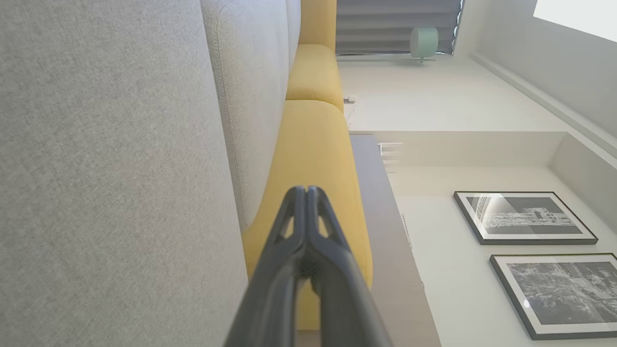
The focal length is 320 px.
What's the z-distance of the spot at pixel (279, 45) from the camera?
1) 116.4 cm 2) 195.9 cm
1

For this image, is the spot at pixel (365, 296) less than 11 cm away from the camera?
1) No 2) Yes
2

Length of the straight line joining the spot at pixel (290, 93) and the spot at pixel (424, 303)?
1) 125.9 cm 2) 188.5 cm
1

